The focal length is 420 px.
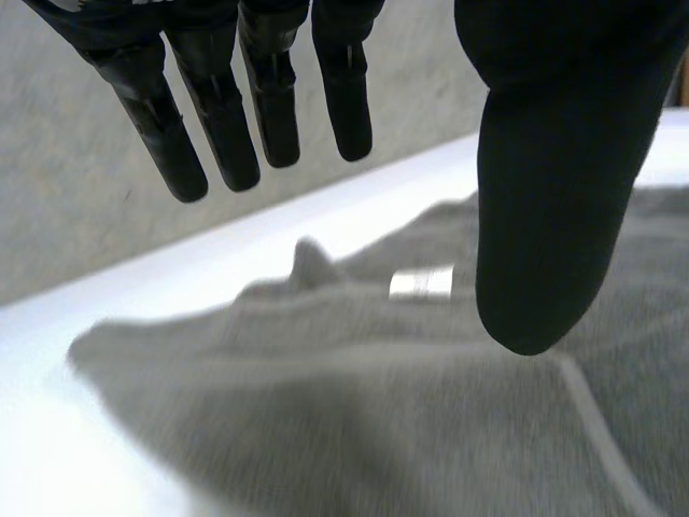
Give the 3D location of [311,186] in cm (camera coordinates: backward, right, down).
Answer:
(-80.7, -6.5, -14.3)

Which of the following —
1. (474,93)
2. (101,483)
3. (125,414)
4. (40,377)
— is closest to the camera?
(101,483)

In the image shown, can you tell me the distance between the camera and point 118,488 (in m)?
0.289

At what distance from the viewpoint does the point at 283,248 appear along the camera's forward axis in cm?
62.4

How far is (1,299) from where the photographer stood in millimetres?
640

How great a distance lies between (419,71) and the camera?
0.838 metres

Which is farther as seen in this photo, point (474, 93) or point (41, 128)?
point (474, 93)

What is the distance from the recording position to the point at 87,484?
299 mm

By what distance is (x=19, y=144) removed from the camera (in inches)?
23.62

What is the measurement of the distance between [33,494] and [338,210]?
0.523 metres

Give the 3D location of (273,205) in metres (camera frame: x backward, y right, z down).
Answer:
(-0.784, -0.132, -0.105)

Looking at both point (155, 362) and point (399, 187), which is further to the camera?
point (399, 187)

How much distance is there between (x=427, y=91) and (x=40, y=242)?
2.441 ft

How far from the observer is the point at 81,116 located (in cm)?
62.1

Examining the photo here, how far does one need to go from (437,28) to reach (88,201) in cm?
70.9

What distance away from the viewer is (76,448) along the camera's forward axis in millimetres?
331

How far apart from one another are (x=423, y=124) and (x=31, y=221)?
2.352 ft
